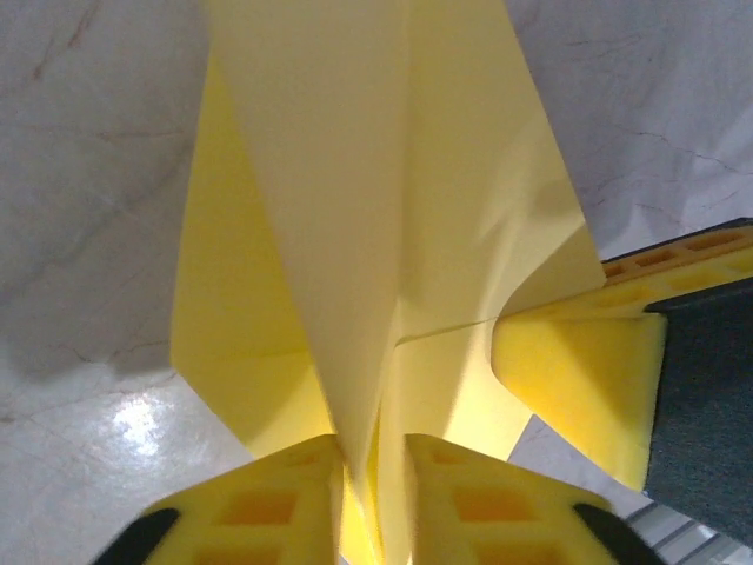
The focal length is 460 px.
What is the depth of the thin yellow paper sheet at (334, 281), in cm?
10.7
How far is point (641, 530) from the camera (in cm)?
24.6
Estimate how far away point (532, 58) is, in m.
0.131
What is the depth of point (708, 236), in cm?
11.2
